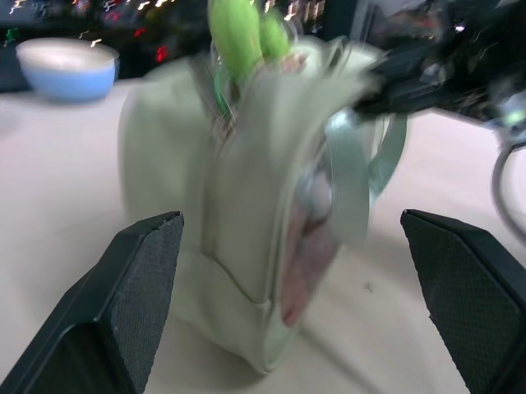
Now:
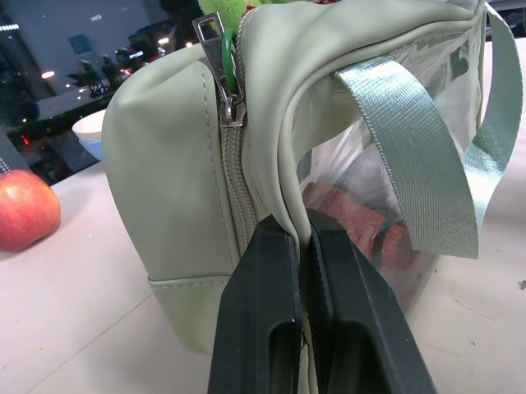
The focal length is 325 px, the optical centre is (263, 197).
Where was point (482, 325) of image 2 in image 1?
[333, 314]
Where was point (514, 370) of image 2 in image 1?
[342, 344]
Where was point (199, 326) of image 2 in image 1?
hidden
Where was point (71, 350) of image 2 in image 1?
out of view
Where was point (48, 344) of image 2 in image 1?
out of view
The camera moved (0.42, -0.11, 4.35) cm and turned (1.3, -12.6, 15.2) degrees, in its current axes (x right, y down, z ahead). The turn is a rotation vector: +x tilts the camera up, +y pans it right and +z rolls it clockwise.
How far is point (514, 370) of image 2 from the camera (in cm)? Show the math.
In image 1: (342, 344)
Lens distortion: too large to triangulate
Depth ~ 14.8 cm
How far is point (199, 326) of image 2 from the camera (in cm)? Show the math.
In image 1: hidden, so can't triangulate
Depth ~ 14.0 cm
